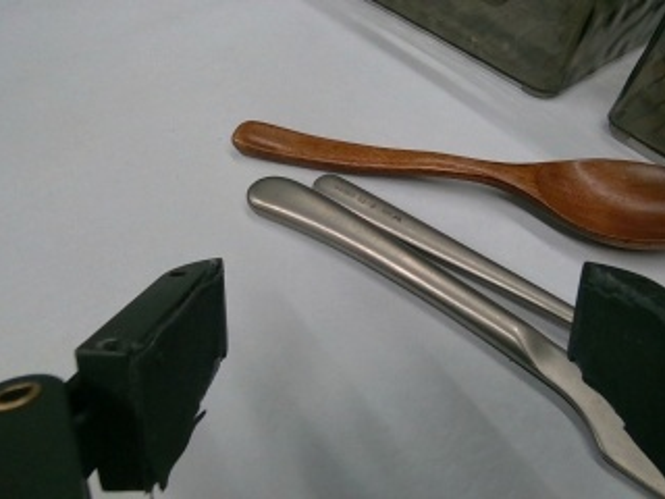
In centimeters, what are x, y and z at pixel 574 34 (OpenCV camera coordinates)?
(10.2, -9.0, 18.4)

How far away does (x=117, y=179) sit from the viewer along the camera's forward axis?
0.590 ft

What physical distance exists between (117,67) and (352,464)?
216 millimetres

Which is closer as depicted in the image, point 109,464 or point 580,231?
point 109,464

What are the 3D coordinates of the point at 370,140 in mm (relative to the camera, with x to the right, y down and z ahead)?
(16, -46, 190)

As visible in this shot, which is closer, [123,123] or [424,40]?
[123,123]

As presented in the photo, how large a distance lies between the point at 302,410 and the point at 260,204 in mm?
75

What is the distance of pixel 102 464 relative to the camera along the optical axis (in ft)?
0.210

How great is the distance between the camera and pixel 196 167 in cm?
18.3

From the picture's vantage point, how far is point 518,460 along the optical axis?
0.371 ft

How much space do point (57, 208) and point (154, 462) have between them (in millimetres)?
138

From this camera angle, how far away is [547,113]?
0.653 feet

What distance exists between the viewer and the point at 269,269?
0.497 ft

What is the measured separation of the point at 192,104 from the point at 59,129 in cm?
5.7

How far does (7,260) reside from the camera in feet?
0.514

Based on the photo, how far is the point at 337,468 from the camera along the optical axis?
0.114 meters

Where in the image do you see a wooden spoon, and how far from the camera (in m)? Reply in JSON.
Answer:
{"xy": [495, 177], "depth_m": 0.162}

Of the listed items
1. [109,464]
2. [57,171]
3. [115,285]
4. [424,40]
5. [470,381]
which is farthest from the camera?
[424,40]
